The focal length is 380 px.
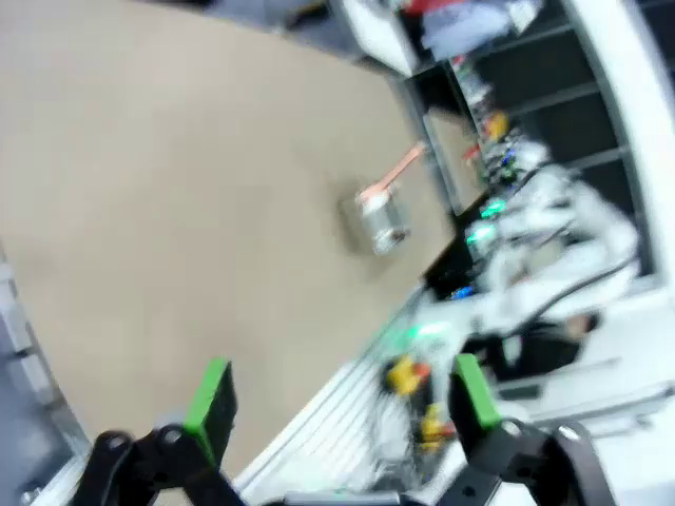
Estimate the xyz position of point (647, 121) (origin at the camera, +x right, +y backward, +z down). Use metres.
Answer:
(3.513, -3.094, -1.550)

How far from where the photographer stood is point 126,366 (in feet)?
1.000

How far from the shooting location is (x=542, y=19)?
3368mm

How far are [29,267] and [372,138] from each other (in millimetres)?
805

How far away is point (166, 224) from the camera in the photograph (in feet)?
1.252

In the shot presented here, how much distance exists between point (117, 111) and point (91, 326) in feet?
0.758

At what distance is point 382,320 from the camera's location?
27.78 inches

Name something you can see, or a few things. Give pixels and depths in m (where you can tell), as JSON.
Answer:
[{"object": "table", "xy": [159, 159], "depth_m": 0.390}, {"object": "pan", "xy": [382, 219]}]

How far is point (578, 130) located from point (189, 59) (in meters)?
4.638

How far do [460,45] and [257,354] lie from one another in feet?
8.439

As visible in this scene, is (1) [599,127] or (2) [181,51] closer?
(2) [181,51]

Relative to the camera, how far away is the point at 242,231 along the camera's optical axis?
47.2cm

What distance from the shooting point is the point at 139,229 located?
0.352m

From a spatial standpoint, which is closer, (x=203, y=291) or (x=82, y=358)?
(x=82, y=358)

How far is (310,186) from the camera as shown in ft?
2.065

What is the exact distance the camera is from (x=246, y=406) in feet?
1.325

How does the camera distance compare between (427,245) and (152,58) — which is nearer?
(152,58)

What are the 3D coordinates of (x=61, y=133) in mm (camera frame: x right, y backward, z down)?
(-267, -291, -122)
